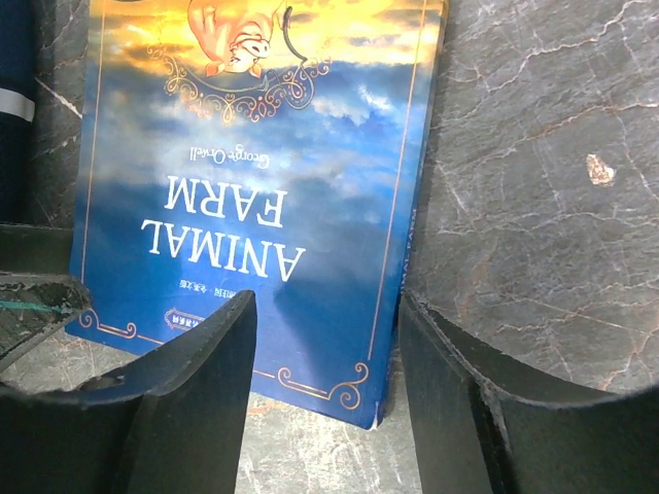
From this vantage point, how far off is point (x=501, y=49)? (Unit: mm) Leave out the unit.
141
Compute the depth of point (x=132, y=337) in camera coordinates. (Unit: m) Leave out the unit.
0.185
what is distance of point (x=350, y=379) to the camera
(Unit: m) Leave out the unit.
0.152
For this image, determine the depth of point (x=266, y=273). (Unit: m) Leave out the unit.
0.162
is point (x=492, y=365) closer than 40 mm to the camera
No.
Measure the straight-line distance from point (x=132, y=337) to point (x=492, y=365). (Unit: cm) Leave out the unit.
15.3
